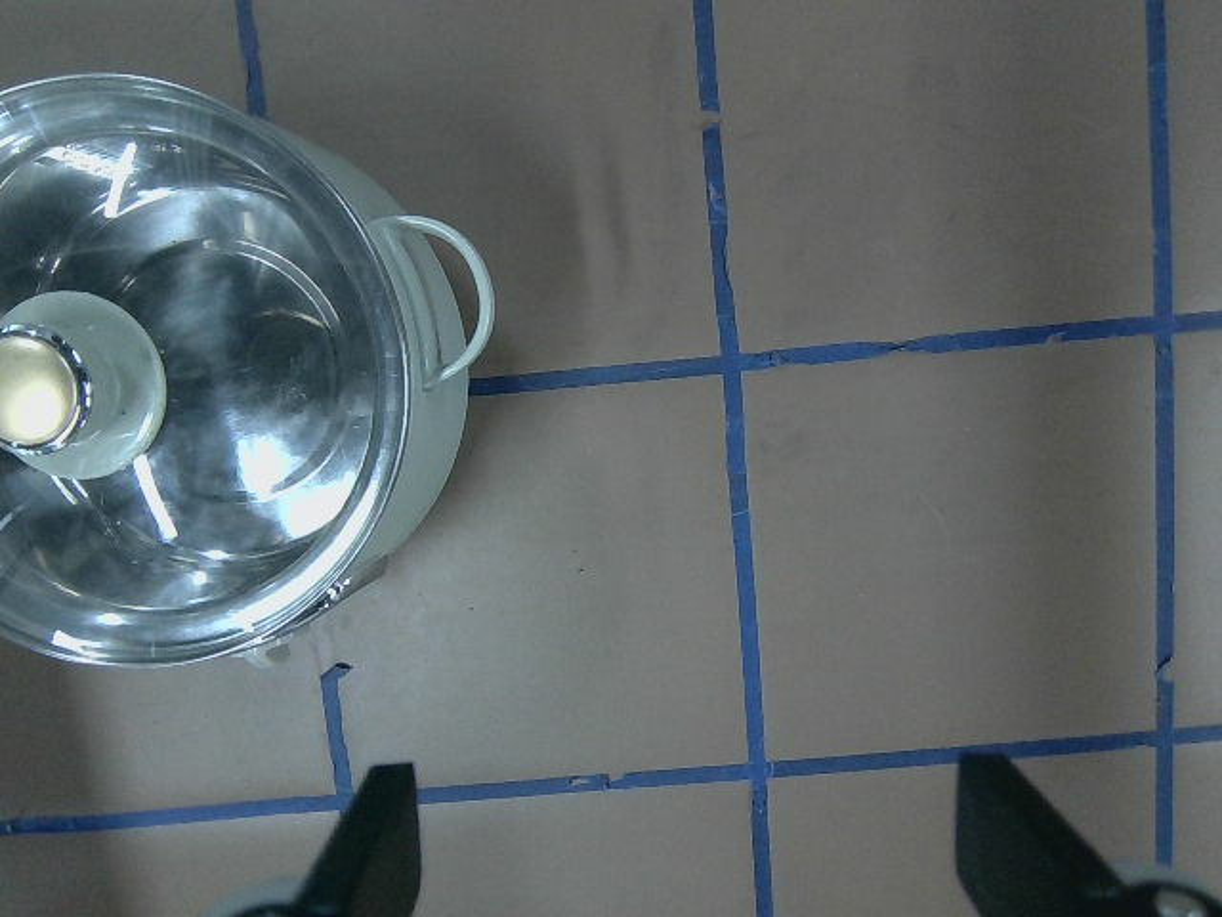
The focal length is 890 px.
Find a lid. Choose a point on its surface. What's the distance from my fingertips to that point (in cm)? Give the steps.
Where the fingertips would meet: pixel (680, 778), depth ≈ 16.0 cm
Lid: pixel (149, 199), depth ≈ 42.9 cm
Forward = object depth - fingertip depth = 42.9 - 16.0 = 26.9 cm
Right of the fingertips ≈ -23.7 cm
Down from the fingertips ≈ -18.3 cm
Total distance = √(forward² + right² + down²) = √(26.9² + (-23.7)² + (-18.3)²) = 40.3 cm
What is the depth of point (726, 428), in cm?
49.5
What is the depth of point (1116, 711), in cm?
51.1
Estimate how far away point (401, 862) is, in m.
0.137
